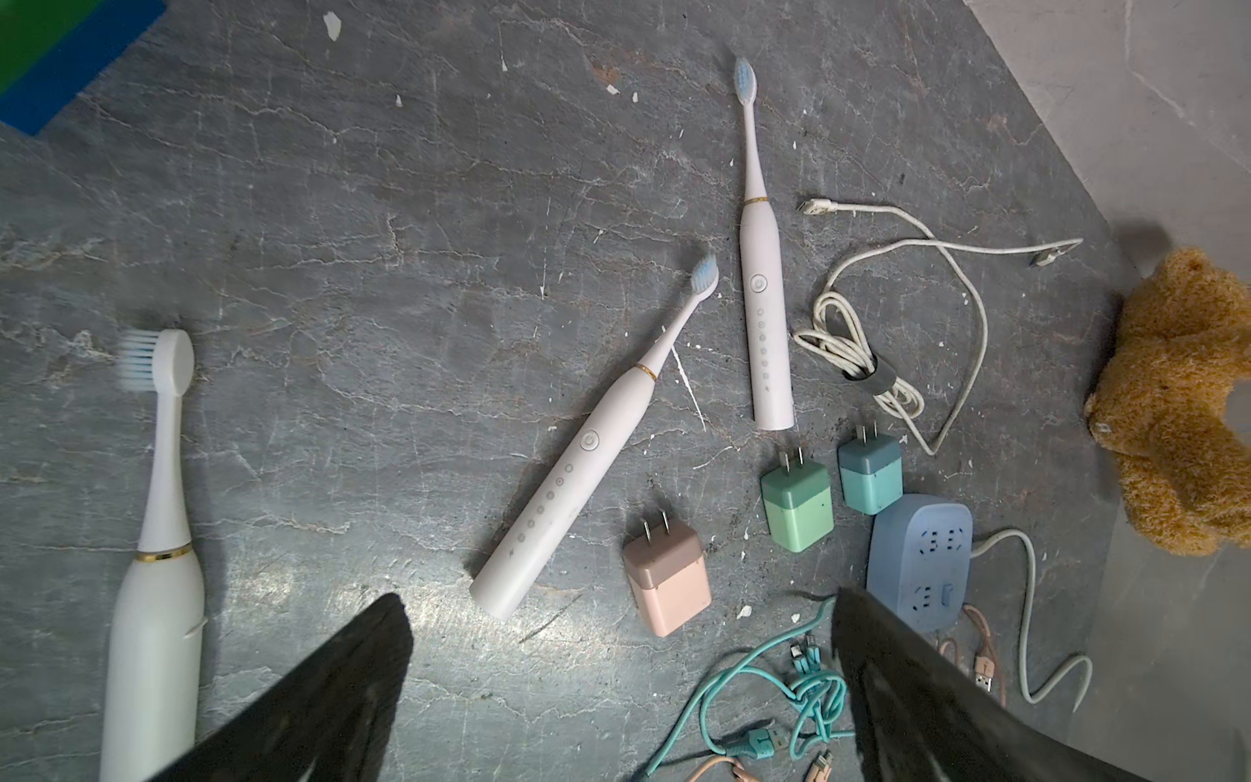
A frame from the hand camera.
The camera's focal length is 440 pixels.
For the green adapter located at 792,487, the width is 0.045 m.
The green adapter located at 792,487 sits 0.284 m from the camera.
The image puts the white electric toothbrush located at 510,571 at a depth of 0.208 m.
